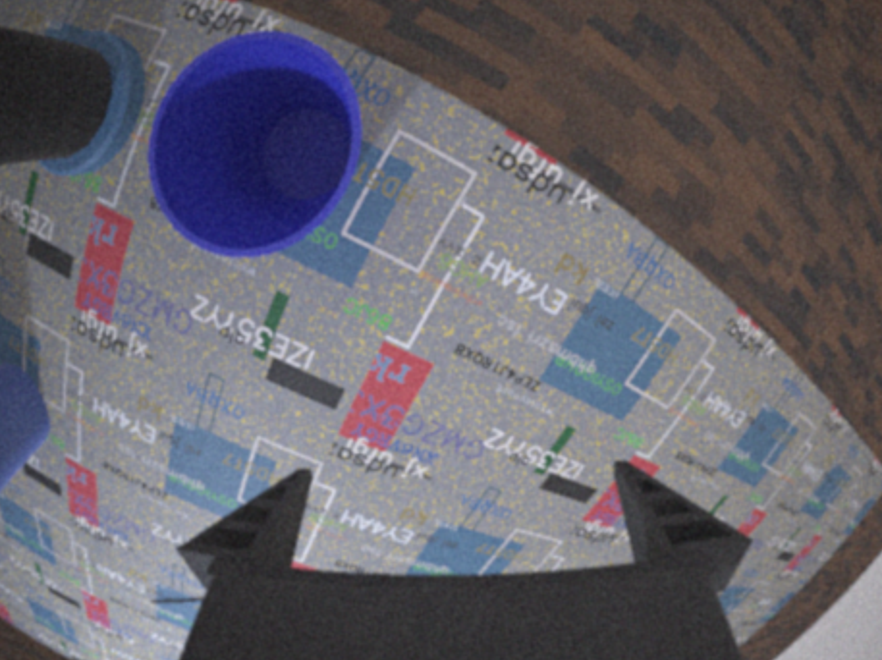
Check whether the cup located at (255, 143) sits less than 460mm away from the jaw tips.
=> yes
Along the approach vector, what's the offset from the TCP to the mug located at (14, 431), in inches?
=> 1.5
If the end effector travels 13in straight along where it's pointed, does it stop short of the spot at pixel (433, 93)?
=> no
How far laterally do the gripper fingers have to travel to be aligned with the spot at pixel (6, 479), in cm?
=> 34.1 to the left
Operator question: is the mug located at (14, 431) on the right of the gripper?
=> no
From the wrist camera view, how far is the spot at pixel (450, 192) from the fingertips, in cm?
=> 16.1
